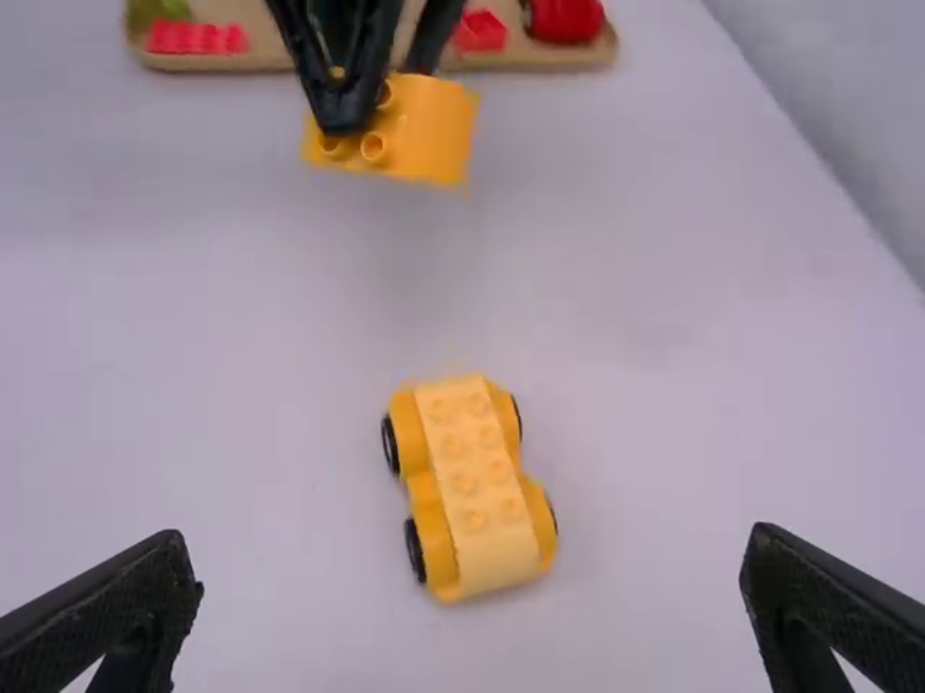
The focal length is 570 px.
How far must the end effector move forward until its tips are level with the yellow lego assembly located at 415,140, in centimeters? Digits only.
12.2
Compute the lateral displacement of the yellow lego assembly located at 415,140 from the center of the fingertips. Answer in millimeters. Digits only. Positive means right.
-17
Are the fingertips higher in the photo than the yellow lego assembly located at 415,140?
no
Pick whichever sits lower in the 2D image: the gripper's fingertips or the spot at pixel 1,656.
the spot at pixel 1,656
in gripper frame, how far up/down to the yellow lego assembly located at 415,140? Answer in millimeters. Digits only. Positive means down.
-55
